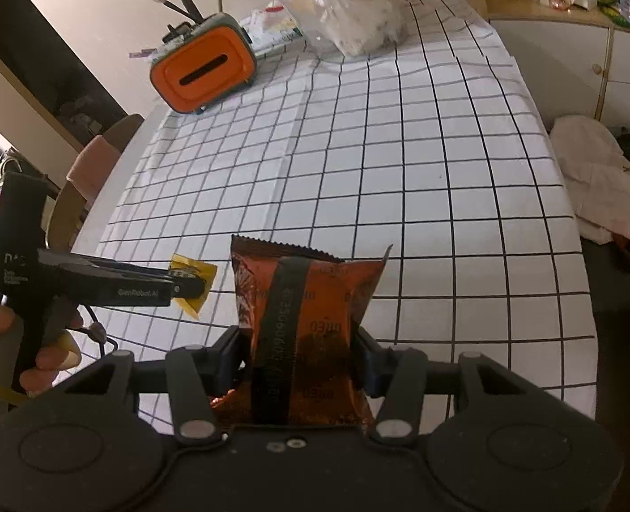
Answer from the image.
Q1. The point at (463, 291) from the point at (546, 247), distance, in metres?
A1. 0.090

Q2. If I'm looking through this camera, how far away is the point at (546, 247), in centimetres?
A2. 24.3

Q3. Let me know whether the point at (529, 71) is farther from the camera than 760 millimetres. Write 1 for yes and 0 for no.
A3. 0

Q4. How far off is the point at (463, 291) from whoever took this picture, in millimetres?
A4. 256

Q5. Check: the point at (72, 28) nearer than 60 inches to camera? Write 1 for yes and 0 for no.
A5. 1

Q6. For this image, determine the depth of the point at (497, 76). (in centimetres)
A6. 35.9

